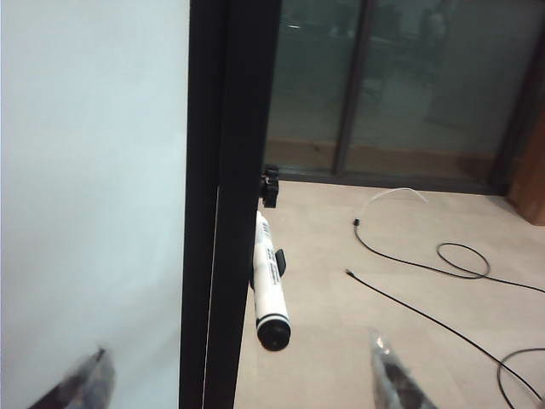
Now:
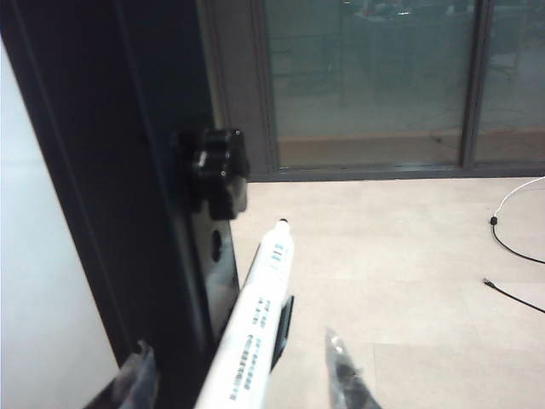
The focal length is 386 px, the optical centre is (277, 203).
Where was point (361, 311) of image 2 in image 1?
hidden
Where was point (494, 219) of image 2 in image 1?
[357, 221]
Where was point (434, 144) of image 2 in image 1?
[314, 152]
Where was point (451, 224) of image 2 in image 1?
[324, 223]
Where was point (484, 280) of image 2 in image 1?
[347, 271]
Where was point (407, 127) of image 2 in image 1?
[293, 134]
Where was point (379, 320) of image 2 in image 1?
hidden
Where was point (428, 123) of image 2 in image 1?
[311, 133]
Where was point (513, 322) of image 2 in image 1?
[366, 304]
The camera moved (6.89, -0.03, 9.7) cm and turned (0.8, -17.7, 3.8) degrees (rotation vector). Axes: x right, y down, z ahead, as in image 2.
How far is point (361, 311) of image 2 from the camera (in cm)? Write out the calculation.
Same point in image 1: hidden, so can't triangulate
Depth ≈ 133.3 cm
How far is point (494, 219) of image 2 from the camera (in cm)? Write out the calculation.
Same point in image 1: (357, 221)
Lens distortion: small
Without the rotation = (357, 221) rotated by (-0.8, 17.7, -3.8) degrees = (496, 219)
Shift in x = 496 - 494 = 2 px, too small to triangulate
Depth ≈ 180.7 cm
